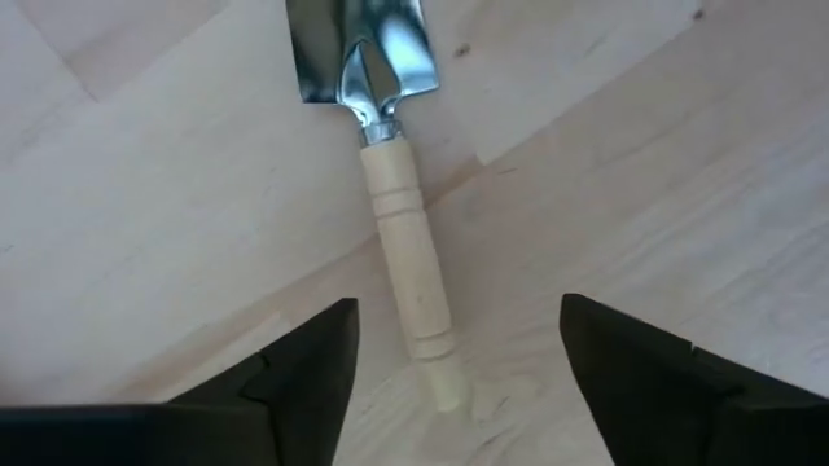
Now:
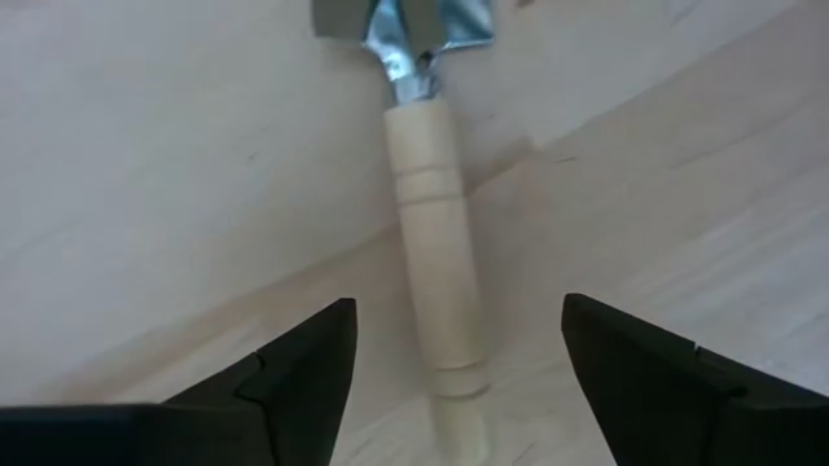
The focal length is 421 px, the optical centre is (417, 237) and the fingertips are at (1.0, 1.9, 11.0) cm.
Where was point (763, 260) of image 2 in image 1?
[685, 236]
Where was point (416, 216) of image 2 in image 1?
[389, 227]
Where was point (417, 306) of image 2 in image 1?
[400, 292]
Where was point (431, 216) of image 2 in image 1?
[401, 226]
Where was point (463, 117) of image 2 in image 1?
[422, 145]
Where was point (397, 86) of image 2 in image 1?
[365, 132]
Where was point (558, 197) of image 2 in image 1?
[507, 200]
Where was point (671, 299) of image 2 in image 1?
[611, 274]
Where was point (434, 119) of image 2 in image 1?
[395, 154]
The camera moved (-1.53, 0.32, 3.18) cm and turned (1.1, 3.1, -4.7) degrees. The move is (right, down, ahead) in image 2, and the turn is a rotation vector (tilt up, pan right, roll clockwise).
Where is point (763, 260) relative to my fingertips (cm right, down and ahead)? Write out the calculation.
Same point in image 1: (685, 236)
Lens distortion: small
With the camera's turn undone = (685, 236) rotated by (-1.1, -3.1, 4.7) degrees = (653, 264)
Disparity in x = 653 - 763 = -110 px
Pixels from centre = 653 - 417 = 236 px
Depth = (focal length · move right - pixels from centre · move ahead) / disparity = (421 · (-1.53) - 236 · 3.18) / (-110) = (-644.13 - 750.48) / (-110) = -1394.61 / (-110) = 12.7 cm
Right of the camera = (x - centre x) · depth / focal length = (763 - 417) · 12.7 / 421 = 10.4 cm
Down from the camera = (y - centre y) · depth / focal length = (260 - 237) · 12.7 / 421 = 0.7 cm
From the fingertips = (right, down, depth) - fingertips = (10.4, 0.7, 12.7) - (1.0, 1.9, 11.0) = (9.4, -1.2, 1.7) cm
Between the fingers? no
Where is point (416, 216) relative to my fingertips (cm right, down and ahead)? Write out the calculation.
Same point in image 1: (389, 227)
Lens distortion: small
With the camera's turn undone = (389, 227) rotated by (-1.1, -3.1, 4.7) degrees = (367, 232)
Disparity in x = 367 - 416 = -49 px
Pixels from centre = 367 - 417 = -50 px
Depth = (focal length · move right - pixels from centre · move ahead) / disparity = (421 · (-1.53) - (-50) · 3.18) / (-49) = (-644.13 - (-159)) / (-49) = -485.13 / (-49) = 9.9 cm
Right of the camera = (x - centre x) · depth / focal length = (416 - 417) · 9.9 / 421 = 0.0 cm
Down from the camera = (y - centre y) · depth / focal length = (216 - 237) · 9.9 / 421 = -0.5 cm
From the fingertips = (right, down, depth) - fingertips = (0.0, -0.5, 9.9) - (1.0, 1.9, 11.0) = (-1.0, -2.4, -1.1) cm
Between the fingers? no
